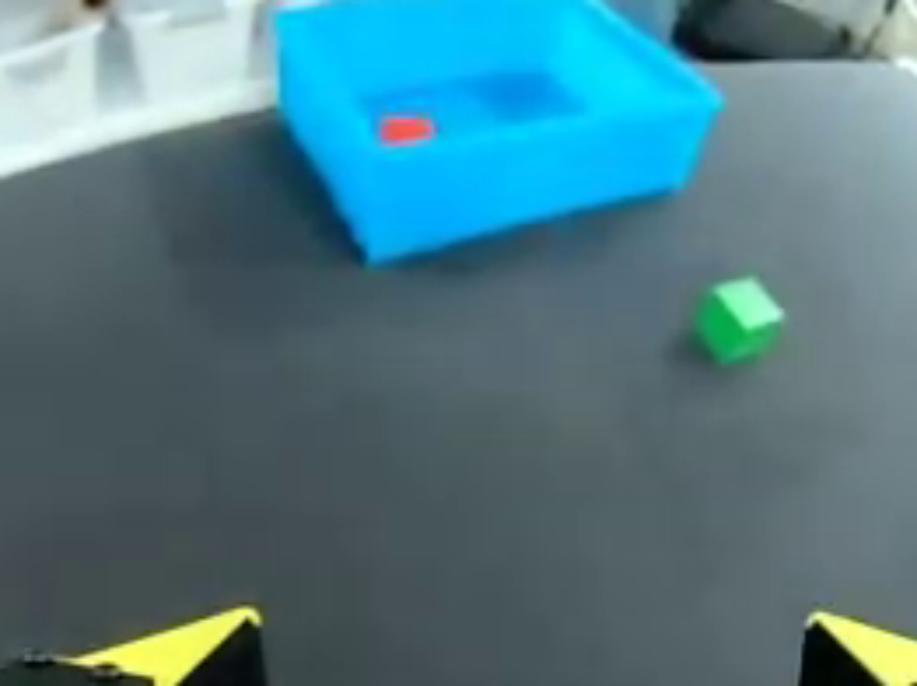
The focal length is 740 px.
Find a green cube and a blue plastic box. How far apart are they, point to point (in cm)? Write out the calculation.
Green cube: pixel (736, 320), depth ≈ 36.1 cm
Blue plastic box: pixel (537, 166), depth ≈ 38.2 cm
Offset across the image ≈ 12.9 cm
Depth offset = 38.2 - 36.1 = 2.1 cm
Total distance = √(offset across the image² + depth offset²) = √(12.9² + 2.1²) = 13.1 cm
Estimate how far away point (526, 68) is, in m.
0.524
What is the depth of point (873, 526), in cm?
32.6
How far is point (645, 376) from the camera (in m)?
0.360
